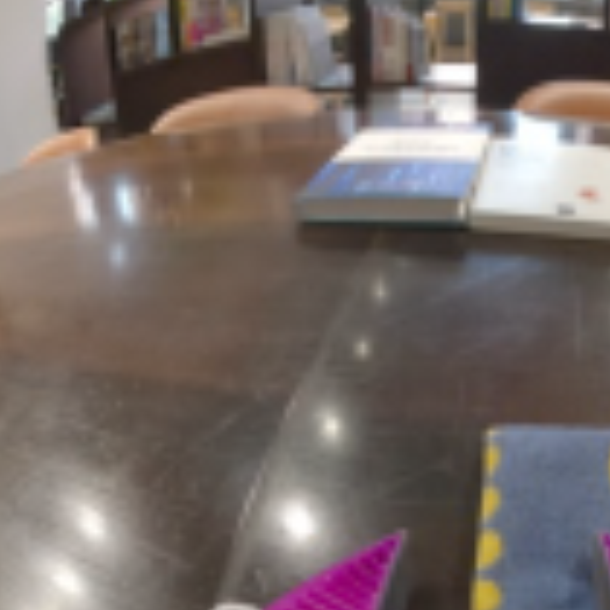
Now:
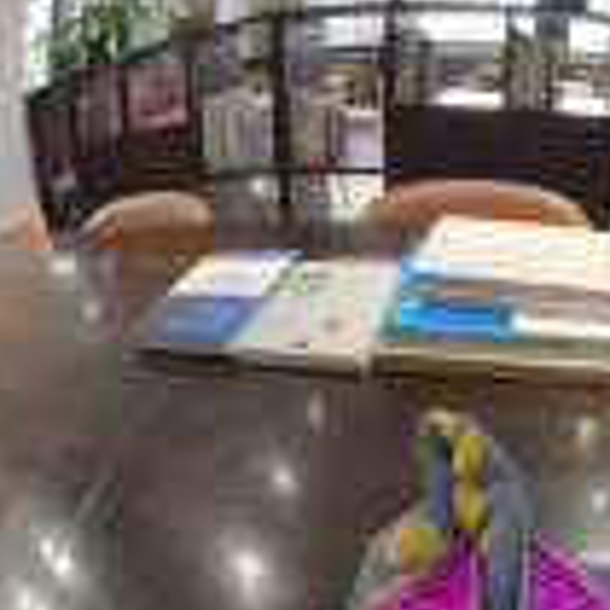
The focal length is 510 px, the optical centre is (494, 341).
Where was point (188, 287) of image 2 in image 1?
[359, 154]
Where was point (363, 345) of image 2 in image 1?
out of view
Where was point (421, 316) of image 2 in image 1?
out of view
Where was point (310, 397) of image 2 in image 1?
[599, 269]
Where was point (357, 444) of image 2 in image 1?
out of view
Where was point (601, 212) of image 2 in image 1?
out of view
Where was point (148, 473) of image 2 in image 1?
[402, 369]
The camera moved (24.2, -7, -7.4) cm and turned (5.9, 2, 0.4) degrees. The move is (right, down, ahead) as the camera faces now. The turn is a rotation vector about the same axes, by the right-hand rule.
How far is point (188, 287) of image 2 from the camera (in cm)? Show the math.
In image 1: (359, 154)
Lens distortion: too large to triangulate
Estimated depth: about 57.4 cm
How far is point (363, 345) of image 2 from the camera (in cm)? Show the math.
In image 1: out of view, so can't triangulate
Estimated depth: about 50.7 cm
